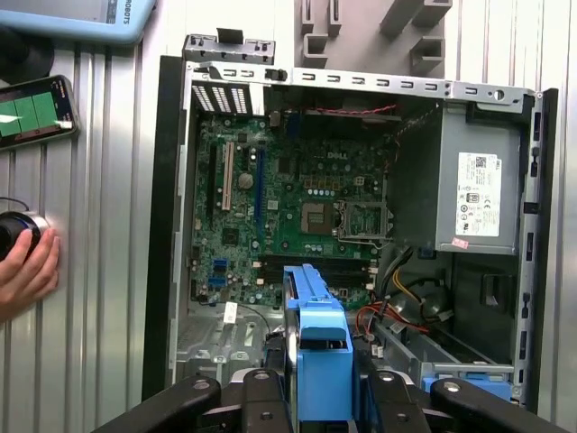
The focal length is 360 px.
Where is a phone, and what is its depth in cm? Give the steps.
Position in the image: (37, 108)
Endpoints: (28, 82), (40, 140)
Apparent span = sqrt((40 - 28)^2 + (140 - 82)^2) = 59 px
Actual span: about 7.6 cm
Depth = focal length * actual span / apparent span = 360 * 7.6 / 59 = 46.4 cm
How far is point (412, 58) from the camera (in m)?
0.478
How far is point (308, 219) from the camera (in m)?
0.463
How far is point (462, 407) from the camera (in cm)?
9.8
